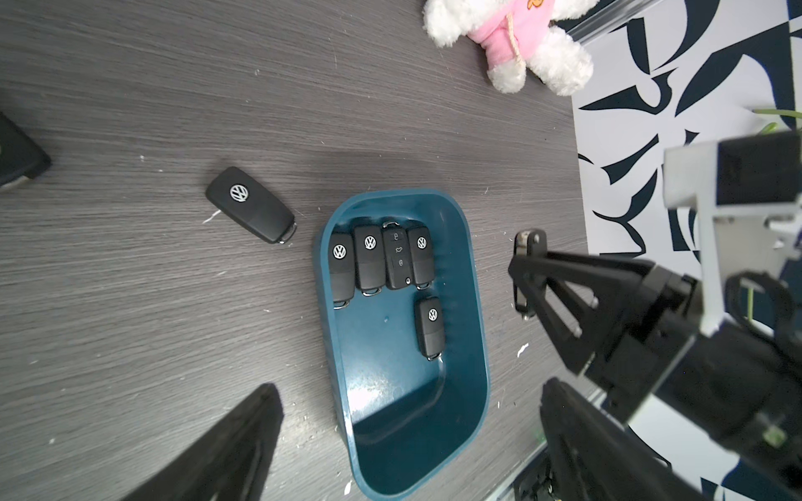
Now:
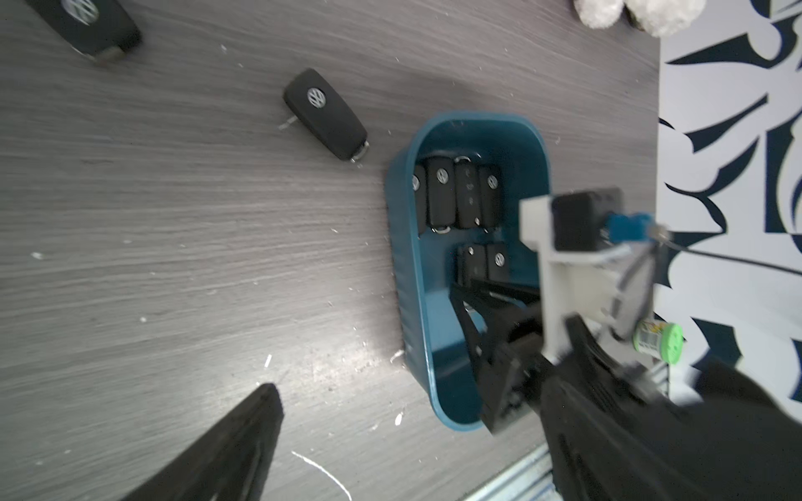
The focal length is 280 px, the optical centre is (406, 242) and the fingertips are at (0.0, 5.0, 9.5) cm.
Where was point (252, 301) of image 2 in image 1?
[179, 398]
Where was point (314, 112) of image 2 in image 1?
[237, 206]
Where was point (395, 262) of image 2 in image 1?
[324, 333]
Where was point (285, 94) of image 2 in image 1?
[208, 192]
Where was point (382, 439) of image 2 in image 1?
out of view
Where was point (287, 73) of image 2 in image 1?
[210, 171]
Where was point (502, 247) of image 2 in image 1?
[435, 302]
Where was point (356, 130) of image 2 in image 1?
[282, 215]
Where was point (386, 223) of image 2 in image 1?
[317, 295]
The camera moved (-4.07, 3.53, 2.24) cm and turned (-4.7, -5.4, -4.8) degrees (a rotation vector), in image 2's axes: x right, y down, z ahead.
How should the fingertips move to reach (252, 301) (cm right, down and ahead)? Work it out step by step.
Match in image 1: (179, 398)
Lens distortion: small, but non-square pixels can throw off triangulation
Depth by eye ~ 20.7 cm
Right of the camera ~ -11.4 cm
Down from the camera ~ 4.1 cm
Offset = (right, down, depth) - fingertips = (-11.4, 4.1, 20.7) - (0.0, 5.0, 9.5) = (-11.4, -0.9, 11.2) cm
Between the fingers? no
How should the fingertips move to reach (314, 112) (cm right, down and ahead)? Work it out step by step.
Match in image 1: (237, 206)
Lens distortion: small, but non-square pixels can throw off triangulation
Depth by eye ~ 20.9 cm
Right of the camera ~ -6.9 cm
Down from the camera ~ -9.1 cm
Offset = (right, down, depth) - fingertips = (-6.9, -9.1, 20.9) - (0.0, 5.0, 9.5) = (-6.9, -14.1, 11.4) cm
Between the fingers? no
